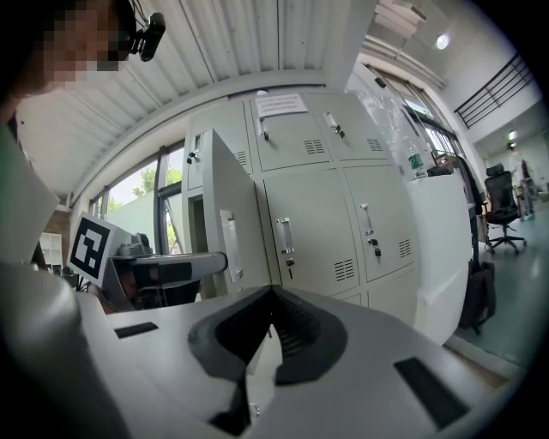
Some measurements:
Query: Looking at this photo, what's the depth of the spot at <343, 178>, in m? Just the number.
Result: 0.410
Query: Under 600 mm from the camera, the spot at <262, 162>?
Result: yes
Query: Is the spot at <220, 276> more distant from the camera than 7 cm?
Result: yes
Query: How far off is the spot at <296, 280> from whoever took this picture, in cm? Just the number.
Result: 37.2
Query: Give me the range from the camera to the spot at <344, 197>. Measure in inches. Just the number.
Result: 15.8
